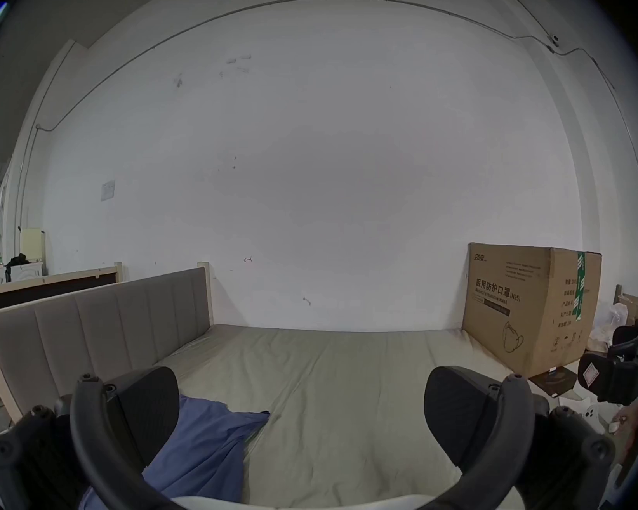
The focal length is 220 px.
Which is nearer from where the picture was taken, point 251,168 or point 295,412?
point 295,412

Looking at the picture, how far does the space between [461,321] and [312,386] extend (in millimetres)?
989

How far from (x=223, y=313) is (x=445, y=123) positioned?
177.5 centimetres

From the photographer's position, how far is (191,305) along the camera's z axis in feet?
3.225

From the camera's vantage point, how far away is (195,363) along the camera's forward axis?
0.728 metres

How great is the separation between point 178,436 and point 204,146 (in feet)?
4.811

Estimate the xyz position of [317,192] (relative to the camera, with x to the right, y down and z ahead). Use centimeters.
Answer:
(-0.7, -33.0, 114.2)

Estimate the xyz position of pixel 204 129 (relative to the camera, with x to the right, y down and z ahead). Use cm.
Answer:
(-72.1, -82.9, 116.4)

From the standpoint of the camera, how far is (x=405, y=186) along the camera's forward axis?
1107 mm

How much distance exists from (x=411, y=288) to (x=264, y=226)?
0.867 metres

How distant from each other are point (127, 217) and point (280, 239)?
1251 mm

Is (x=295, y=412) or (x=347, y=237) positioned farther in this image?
(x=347, y=237)

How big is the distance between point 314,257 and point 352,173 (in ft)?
1.606

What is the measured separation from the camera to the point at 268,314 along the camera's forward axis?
1.194m

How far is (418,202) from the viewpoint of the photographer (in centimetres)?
110.7

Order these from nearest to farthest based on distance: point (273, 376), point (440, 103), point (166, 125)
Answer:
point (273, 376), point (440, 103), point (166, 125)

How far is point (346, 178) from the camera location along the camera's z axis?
44.36 inches

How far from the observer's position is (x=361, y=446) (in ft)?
1.279

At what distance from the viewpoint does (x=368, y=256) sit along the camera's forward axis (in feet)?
3.746

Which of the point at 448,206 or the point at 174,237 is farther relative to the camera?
the point at 174,237

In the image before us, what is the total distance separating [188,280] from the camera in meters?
0.989

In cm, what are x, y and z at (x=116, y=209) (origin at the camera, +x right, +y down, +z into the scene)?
(-160.0, -39.5, 124.2)

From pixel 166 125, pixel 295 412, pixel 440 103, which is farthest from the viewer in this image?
pixel 166 125
